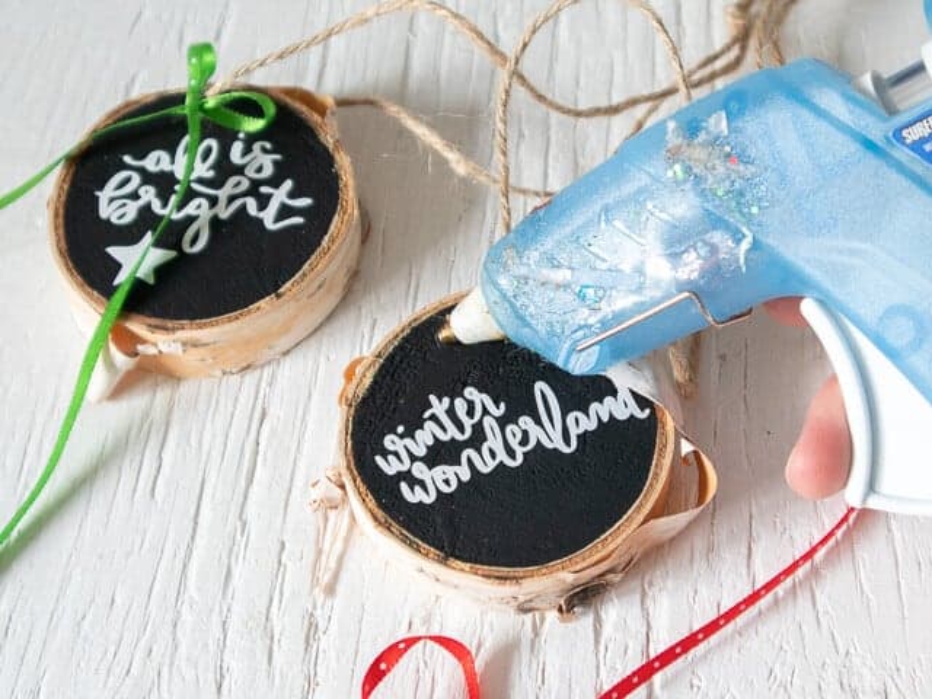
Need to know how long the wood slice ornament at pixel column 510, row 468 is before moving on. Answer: 3.0 inches.
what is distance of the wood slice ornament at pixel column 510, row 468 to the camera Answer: 14.2 inches.
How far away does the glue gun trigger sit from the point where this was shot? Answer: 13.1 inches.
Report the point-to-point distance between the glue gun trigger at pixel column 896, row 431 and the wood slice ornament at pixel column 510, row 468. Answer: 3.2 inches.
